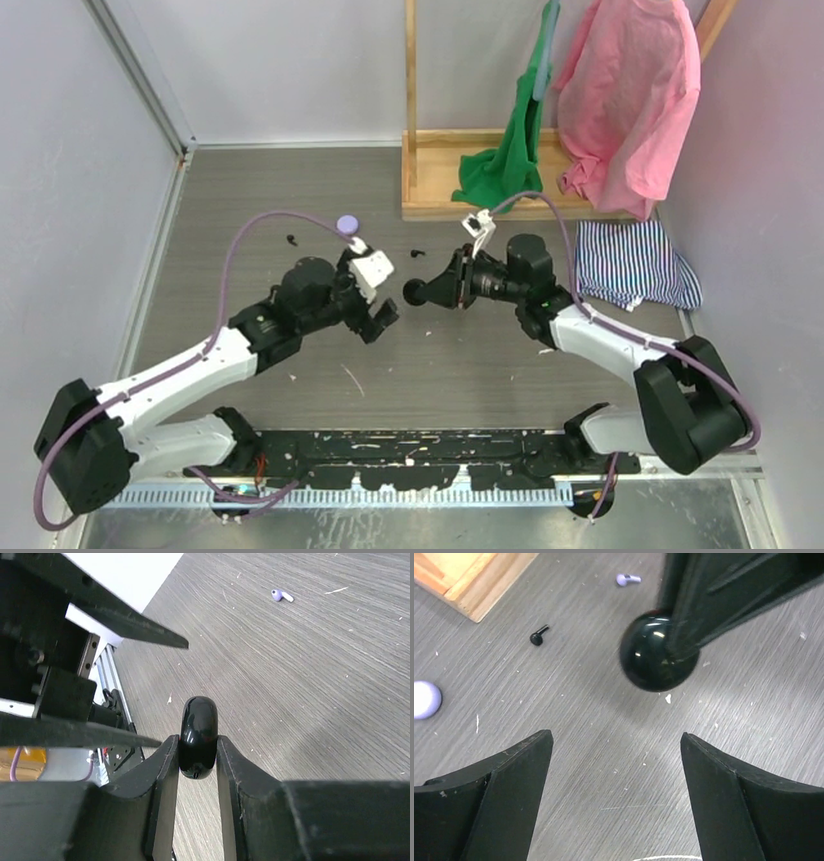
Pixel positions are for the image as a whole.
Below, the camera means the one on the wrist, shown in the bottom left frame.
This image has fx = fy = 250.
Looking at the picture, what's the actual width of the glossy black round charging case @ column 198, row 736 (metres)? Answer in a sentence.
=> Side to side, the width of the glossy black round charging case @ column 198, row 736 is about 0.020 metres.
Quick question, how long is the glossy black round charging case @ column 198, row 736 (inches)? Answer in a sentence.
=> The length of the glossy black round charging case @ column 198, row 736 is about 1.8 inches.
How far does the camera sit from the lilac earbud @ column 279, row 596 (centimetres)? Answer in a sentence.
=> Relative to the camera, the lilac earbud @ column 279, row 596 sits at a depth of 34.1 centimetres.
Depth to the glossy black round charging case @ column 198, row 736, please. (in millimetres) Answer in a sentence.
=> Seen from the camera, the glossy black round charging case @ column 198, row 736 lies at a depth of 130 millimetres.
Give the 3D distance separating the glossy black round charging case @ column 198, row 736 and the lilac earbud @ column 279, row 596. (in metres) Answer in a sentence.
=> The distance separating the glossy black round charging case @ column 198, row 736 and the lilac earbud @ column 279, row 596 is roughly 0.291 metres.
